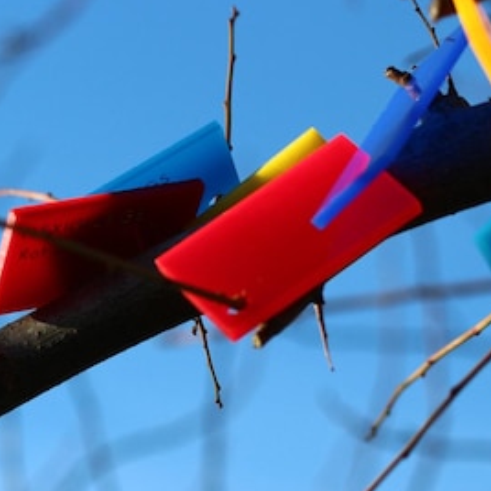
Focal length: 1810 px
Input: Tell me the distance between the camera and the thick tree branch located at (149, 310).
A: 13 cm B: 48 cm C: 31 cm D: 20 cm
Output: B: 48 cm
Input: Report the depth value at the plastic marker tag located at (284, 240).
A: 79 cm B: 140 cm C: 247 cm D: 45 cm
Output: D: 45 cm
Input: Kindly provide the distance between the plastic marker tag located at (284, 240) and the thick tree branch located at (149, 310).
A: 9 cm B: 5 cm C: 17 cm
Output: B: 5 cm
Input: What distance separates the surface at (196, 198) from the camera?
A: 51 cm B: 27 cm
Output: A: 51 cm
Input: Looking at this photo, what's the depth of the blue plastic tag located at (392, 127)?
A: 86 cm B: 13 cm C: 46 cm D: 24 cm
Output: C: 46 cm
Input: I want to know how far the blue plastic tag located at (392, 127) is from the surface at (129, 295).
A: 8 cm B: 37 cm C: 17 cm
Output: A: 8 cm
